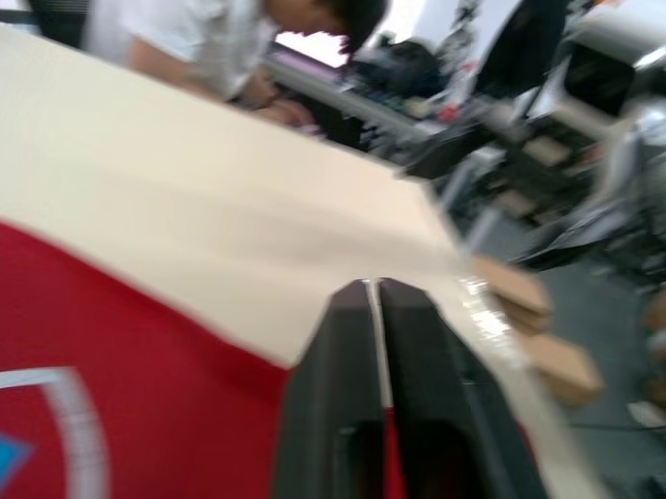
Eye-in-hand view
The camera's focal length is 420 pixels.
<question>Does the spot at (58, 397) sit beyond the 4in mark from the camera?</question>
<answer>Yep</answer>
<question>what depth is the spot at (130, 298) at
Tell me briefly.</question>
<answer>Around 8.4in.</answer>
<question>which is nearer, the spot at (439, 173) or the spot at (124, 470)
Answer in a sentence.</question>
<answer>The spot at (124, 470) is nearer the lens.</answer>
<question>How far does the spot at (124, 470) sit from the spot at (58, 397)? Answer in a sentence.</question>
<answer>That's roughly 1.6in.</answer>
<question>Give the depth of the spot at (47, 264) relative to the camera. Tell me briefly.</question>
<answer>About 8.2in from the camera.</answer>
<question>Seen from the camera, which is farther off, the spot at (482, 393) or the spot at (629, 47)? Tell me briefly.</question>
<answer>The spot at (629, 47).</answer>
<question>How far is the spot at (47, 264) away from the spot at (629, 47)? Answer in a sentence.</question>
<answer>The distance is about 11.8in.</answer>
